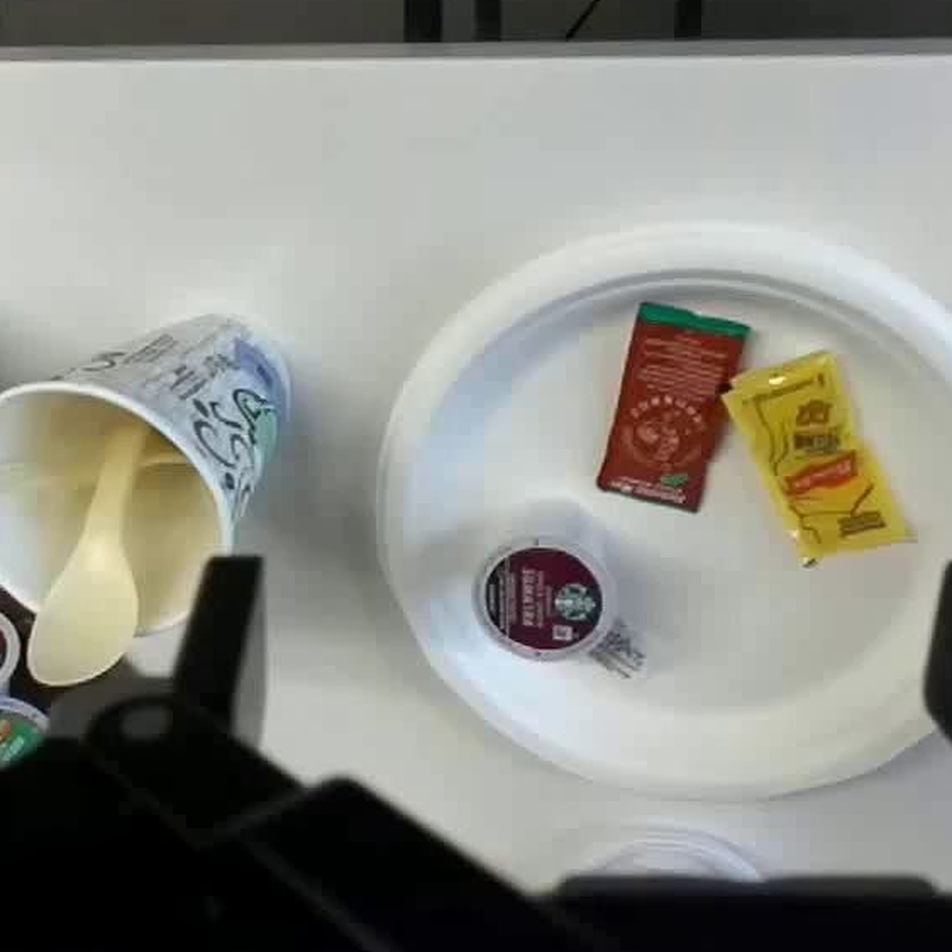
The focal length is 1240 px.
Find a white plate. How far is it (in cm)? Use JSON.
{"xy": [766, 708], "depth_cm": 47.2}
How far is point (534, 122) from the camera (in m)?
0.41
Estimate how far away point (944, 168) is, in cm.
38.2
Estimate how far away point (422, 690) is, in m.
0.51
